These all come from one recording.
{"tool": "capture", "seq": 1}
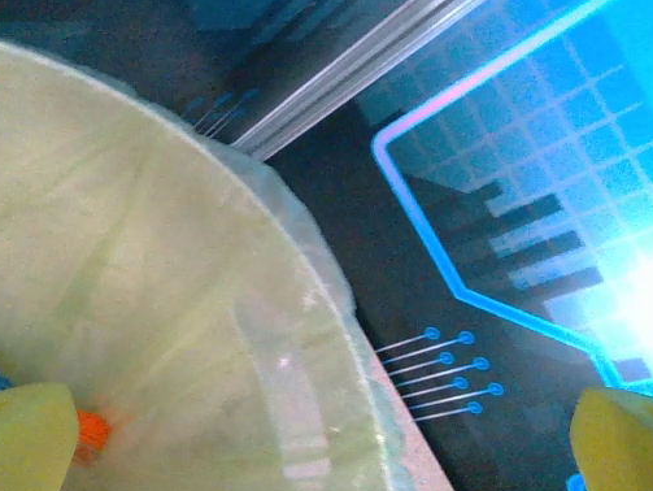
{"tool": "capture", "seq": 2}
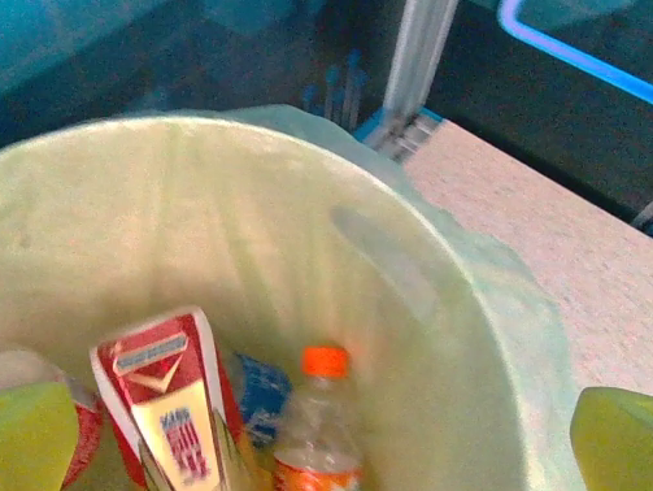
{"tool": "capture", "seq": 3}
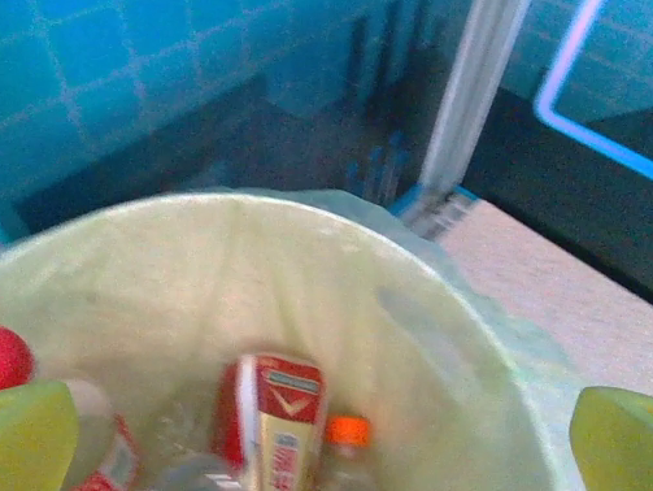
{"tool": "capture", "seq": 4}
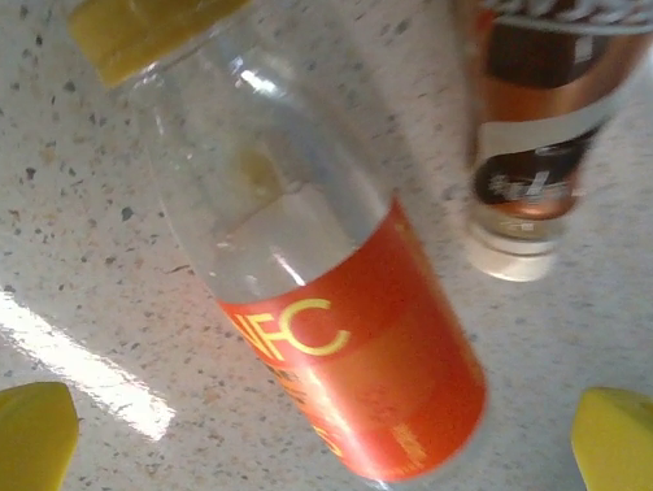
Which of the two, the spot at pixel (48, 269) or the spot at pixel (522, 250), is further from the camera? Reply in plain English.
The spot at pixel (522, 250), by depth.
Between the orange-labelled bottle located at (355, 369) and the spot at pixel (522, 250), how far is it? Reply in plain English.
That's roughly 8cm.
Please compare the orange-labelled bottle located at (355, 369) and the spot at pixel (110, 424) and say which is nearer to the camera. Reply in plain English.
I'd say the orange-labelled bottle located at (355, 369).
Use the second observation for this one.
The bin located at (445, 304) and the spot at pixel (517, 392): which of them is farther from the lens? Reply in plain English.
The more distant is the bin located at (445, 304).
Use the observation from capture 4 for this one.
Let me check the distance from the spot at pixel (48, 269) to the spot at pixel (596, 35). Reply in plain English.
The distance is about 16cm.
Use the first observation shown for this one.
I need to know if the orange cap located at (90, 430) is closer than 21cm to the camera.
no
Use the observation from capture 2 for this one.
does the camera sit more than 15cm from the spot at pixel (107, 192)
yes
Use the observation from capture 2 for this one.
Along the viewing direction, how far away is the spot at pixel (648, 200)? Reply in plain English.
Looks like 57cm.
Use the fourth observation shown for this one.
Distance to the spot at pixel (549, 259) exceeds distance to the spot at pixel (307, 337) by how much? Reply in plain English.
About 6cm further away.
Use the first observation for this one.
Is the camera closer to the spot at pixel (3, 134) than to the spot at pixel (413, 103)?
yes
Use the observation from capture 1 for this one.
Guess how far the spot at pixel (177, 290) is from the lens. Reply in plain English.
About 23cm from the camera.
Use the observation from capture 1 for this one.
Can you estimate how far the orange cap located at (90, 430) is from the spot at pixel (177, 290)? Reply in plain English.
Around 13cm, point to point.
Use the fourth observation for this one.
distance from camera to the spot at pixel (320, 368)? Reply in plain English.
It's about 13cm away.
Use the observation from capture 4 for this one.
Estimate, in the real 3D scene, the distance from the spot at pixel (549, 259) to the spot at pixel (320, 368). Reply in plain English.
About 10cm, straight-line.
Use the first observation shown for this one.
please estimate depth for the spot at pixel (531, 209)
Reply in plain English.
The depth is 53cm.
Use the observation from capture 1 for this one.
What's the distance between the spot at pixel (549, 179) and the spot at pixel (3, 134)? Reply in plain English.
Somewhere around 48cm.
